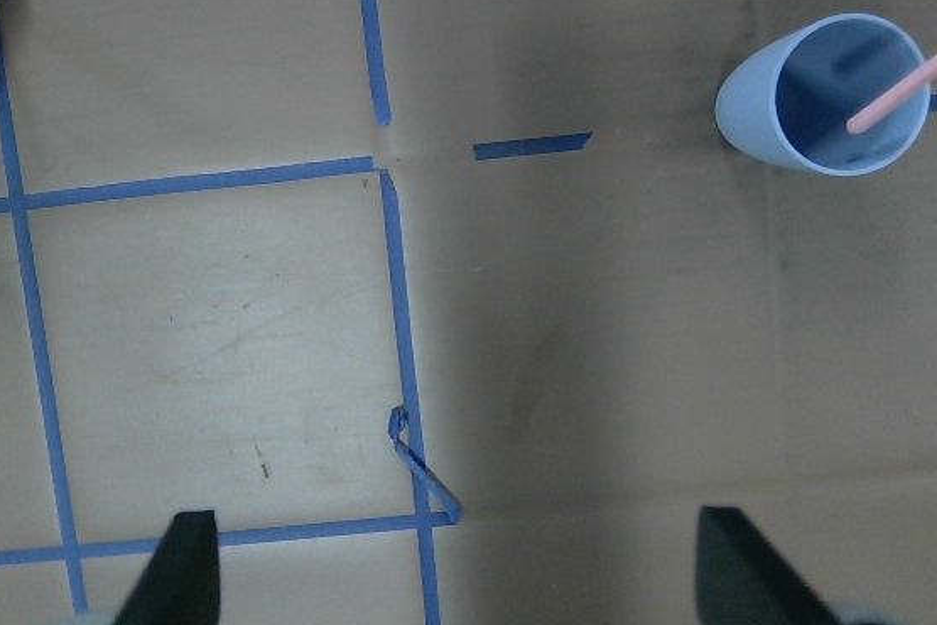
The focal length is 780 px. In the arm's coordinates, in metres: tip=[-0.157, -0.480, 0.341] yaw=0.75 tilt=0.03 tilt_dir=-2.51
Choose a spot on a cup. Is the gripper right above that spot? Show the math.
Cup: pixel (819, 97)
Where the gripper would land: (437, 271)
Offset right in the image ≈ 0.226 m
Offset up in the image ≈ 0.106 m
Image right, in the arm's axes = (cos(yaw), sin(yaw)) = (cos(0.75), sin(0.75)) = (0.732, 0.682)
Image up, in the arm's axes = (-sin(yaw), cos(yaw)) = (-0.682, 0.732)
Move = offset right × image right + offset up × image up = 0.226 × (0.732, 0.682) + 0.106 × (-0.682, 0.732) = (0.093, 0.232) m
Goal = tip + move = (-0.157, -0.480) + (0.093, 0.232) = (-0.064, -0.248) m
Length of the move = √(0.093² + 0.232²) = 0.250 m
Lined up (within 0.02 m)? 0.250 ≥ 0.02, so no
